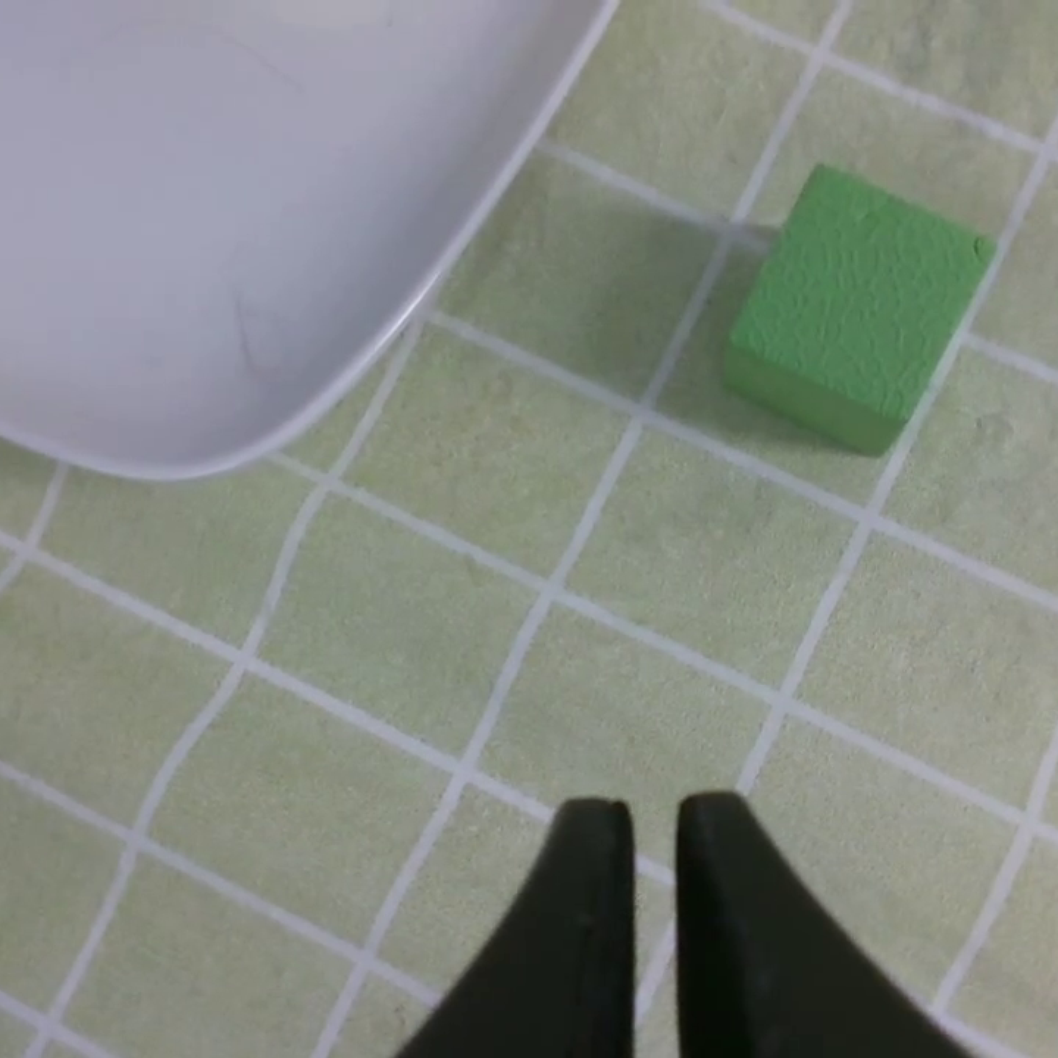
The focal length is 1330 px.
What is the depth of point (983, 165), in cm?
26.6
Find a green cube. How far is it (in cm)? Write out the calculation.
Location: (875, 269)
Endpoints: (798, 422), (907, 203)
Span in the image = √((907 - 798)² + (422 - 203)²) = 245 px
Actual span ≈ 4.3 cm
Depth = focal length × actual span / span in the image = 1330 × 4.3 / 245 = 23.3 cm
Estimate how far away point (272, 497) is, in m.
0.27
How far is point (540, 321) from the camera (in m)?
0.27
